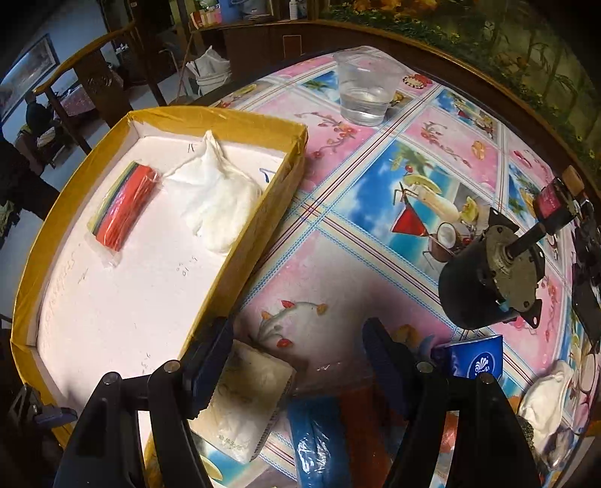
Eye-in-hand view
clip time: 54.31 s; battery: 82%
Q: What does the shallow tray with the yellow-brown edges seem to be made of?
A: It seems to be made of cardboard with tape along its edges.
Q: The black motor at (492, 277) is how far from the camera? Round it.
A: 0.09 m
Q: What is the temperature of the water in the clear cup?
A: I can't tell the water's temperature from a photo.
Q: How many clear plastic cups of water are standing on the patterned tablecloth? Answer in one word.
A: One
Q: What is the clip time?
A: 54.31 s
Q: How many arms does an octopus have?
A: An octopus has eight arms.
